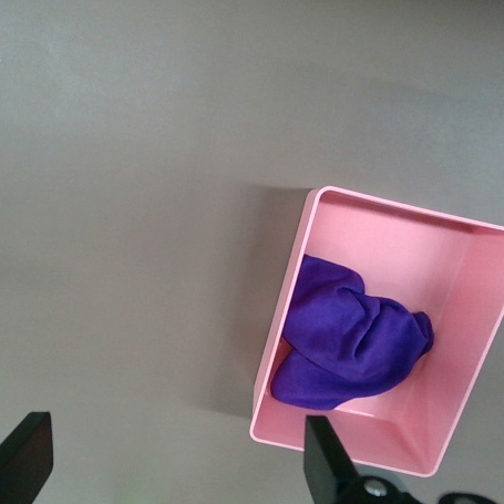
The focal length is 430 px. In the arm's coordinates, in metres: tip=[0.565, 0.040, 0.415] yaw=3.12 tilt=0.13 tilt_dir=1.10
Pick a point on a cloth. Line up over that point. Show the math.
Cloth: pixel (357, 342)
Going straight down, the gripper lands at: (217, 239)
Gap right in the image ~ 0.183 m
Gap up in the image ~ -0.131 m
Image right, in the arm's axes = (cos(yaw), sin(yaw)) = (cos(3.12), sin(3.12)) = (-1.000, 0.022)
Image up, in the arm's axes = (-sin(yaw), cos(yaw)) = (-0.022, -1.000)
Move = gap right * image right + gap up * image up = 0.183 * (-1.000, 0.022) + (-0.131) * (-0.022, -1.000) = (-0.180, 0.135) m
Goal = tip + move = (0.565, 0.040) + (-0.180, 0.135) = (0.385, 0.175) m
Distance to move = sqrt((-0.180)**2 + 0.135**2) = 0.225 m
Lined up already (within 0.02 m)? 0.225 >= 0.02, so no
